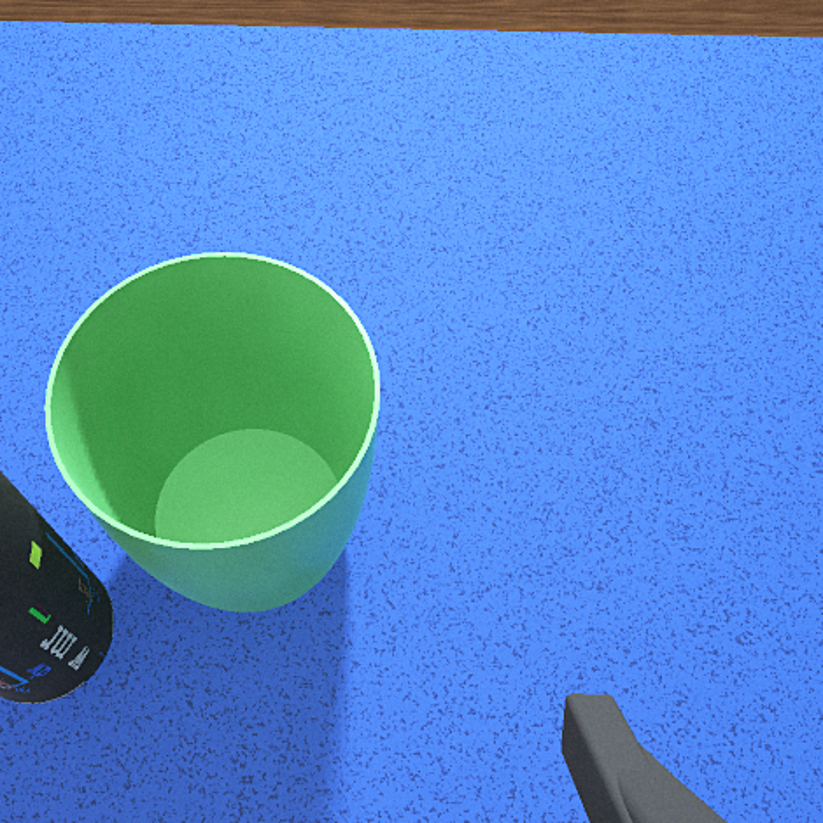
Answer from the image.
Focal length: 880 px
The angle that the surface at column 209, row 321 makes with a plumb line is 2°.
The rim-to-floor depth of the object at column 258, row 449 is 10.6cm.
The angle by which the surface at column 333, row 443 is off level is 80°.
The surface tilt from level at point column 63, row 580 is 90°.
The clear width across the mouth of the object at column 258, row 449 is 9.2cm.
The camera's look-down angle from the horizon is 63°.
